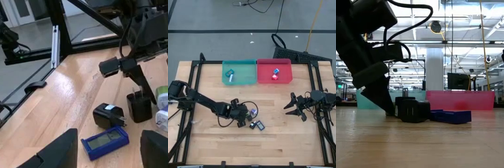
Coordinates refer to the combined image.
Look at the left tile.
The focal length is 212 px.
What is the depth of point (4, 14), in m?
4.870
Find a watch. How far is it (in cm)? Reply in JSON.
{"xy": [104, 142], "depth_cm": 29.9}
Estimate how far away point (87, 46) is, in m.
0.717
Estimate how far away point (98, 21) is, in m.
0.670
